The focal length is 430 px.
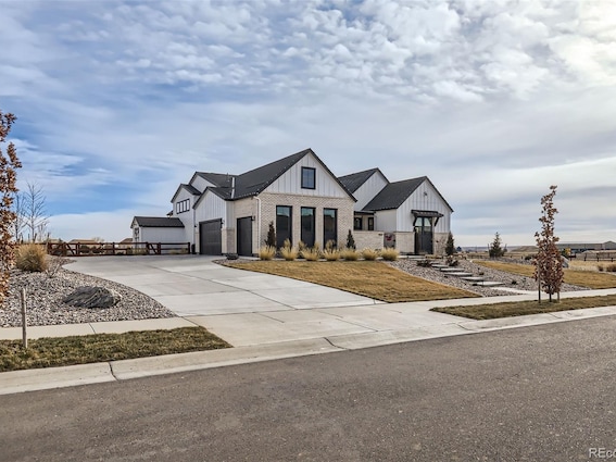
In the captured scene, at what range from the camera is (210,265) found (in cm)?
2195

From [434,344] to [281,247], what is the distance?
1989 centimetres

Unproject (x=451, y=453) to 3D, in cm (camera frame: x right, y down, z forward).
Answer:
(121, 189, 367)

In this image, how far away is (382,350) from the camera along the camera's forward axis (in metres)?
7.39

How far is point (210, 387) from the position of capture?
5390 millimetres

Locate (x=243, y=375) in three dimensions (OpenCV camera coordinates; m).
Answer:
(-0.87, 1.96, 5.88)

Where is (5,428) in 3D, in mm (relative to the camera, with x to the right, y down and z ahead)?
(-2890, 1893, 4182)

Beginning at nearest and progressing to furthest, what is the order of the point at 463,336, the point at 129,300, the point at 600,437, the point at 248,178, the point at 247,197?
1. the point at 600,437
2. the point at 463,336
3. the point at 129,300
4. the point at 247,197
5. the point at 248,178

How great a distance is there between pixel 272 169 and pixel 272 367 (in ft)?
82.2

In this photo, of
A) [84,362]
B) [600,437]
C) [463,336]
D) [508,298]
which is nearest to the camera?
[600,437]

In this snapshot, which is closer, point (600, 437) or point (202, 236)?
point (600, 437)

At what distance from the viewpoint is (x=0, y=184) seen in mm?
6730

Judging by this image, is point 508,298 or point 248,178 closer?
point 508,298

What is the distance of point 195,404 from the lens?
4796mm

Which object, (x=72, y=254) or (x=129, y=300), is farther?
(x=72, y=254)

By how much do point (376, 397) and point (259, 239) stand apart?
2191cm

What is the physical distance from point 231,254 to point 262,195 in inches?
169

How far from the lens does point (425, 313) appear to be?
36.2ft

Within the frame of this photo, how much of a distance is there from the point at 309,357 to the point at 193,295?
678 centimetres

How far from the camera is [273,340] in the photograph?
7.75 meters

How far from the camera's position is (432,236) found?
34258mm

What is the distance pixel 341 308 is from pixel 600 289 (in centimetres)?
1304

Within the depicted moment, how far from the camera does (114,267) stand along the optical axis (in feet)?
68.1
